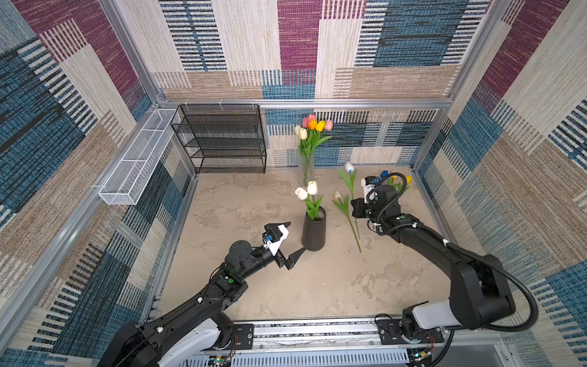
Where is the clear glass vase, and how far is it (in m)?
(307, 162), 1.067 m
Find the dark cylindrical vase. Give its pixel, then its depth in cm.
(314, 231), 88.4 cm
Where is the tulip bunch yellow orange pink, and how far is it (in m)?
(315, 138), 0.990 m
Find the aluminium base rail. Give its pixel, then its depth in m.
(341, 342), 0.738 m
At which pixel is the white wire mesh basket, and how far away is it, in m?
(127, 182), 0.718 m
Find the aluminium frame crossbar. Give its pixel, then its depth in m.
(252, 103), 0.939 m
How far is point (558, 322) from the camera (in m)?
0.603
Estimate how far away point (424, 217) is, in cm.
104.6
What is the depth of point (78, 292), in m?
0.600
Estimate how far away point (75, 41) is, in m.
0.606
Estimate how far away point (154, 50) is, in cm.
81.2
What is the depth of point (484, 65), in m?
0.822
